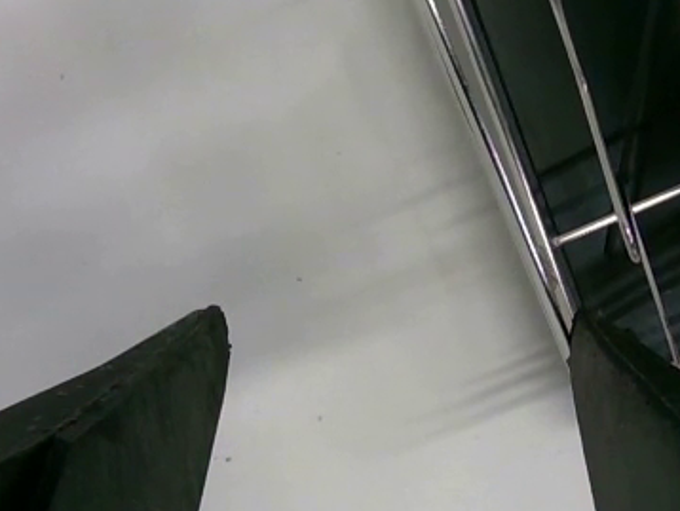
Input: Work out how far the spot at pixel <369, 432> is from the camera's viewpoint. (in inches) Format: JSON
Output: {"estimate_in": 12.7}
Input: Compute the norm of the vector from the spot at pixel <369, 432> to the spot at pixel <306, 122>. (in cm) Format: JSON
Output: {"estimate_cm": 13.6}
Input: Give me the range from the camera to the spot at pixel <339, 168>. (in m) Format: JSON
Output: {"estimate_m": 0.280}
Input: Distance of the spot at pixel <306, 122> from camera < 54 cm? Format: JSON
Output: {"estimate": true}
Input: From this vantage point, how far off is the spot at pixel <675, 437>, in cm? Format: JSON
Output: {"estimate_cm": 8.4}
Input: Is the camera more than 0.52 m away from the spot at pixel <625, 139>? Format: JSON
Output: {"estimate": false}
